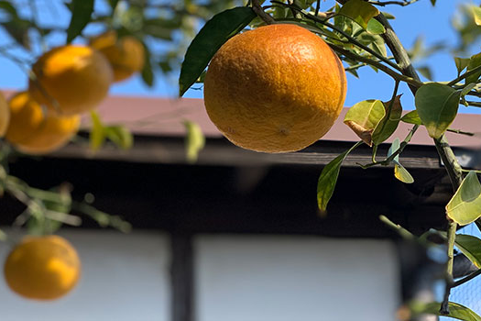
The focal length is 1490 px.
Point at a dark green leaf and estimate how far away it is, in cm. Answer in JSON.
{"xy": [211, 42], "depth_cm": 94.1}
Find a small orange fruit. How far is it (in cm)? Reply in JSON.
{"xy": [275, 88], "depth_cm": 87.8}
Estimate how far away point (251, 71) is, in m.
0.88
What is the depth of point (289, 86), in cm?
88.2
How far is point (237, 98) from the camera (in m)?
0.89
